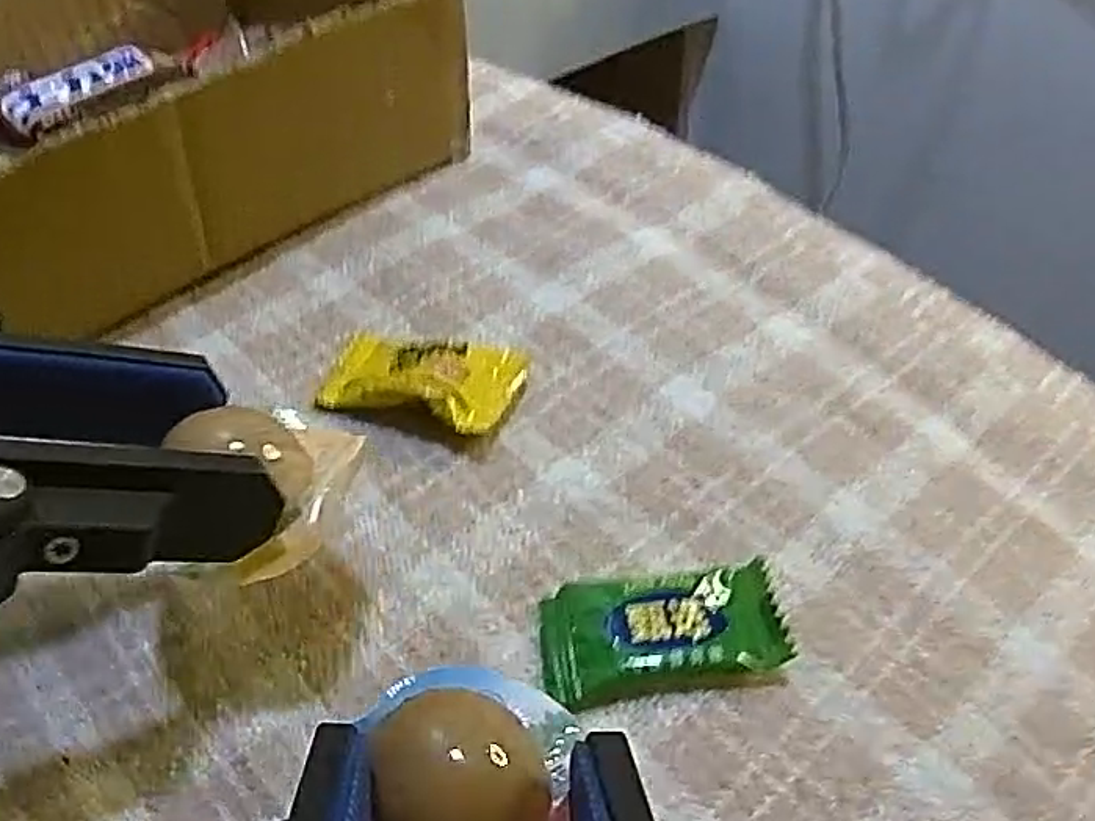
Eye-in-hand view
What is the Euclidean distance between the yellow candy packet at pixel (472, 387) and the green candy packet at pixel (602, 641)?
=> Approx. 7.0 cm.
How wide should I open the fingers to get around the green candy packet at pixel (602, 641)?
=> Approx. 2.2 cm.
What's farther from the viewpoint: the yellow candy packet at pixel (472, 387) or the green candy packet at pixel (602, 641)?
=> The yellow candy packet.
